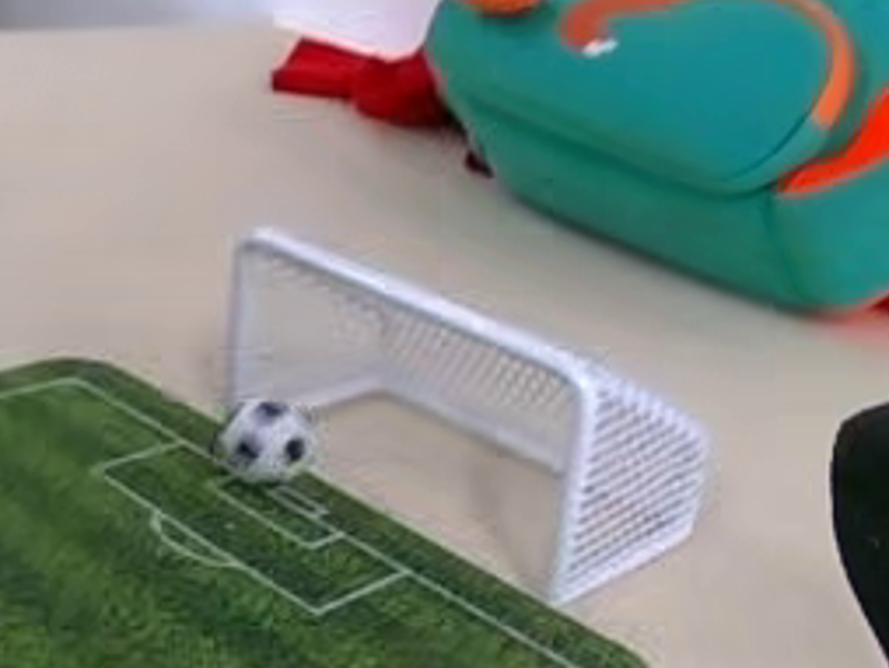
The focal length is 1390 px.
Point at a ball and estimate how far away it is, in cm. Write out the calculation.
Location: (267, 442)
Edge pixels: (218, 442), (313, 442)
Apparent size = 313 − 218 = 95 px
Physical size ≈ 2.4 cm
Distance = focal length × physical size / apparent size = 1390 × 2.4 / 95 = 35.1 cm
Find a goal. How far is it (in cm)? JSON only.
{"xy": [470, 407], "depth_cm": 39.3}
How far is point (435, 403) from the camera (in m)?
0.40
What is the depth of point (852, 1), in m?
0.52
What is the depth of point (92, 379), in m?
0.39
